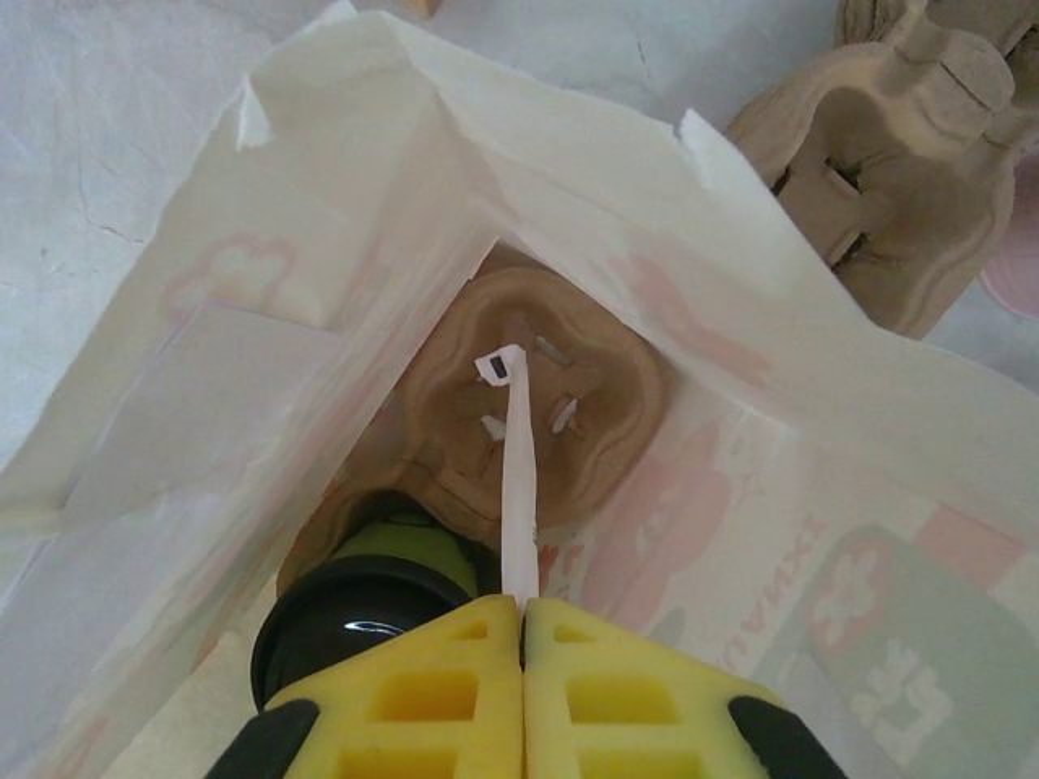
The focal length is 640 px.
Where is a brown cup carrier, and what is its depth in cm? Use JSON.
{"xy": [888, 145], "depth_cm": 24.9}
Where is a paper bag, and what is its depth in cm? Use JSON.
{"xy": [820, 528], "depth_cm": 14.2}
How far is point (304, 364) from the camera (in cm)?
10.4
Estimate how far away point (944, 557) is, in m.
0.10
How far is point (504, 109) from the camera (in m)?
0.07
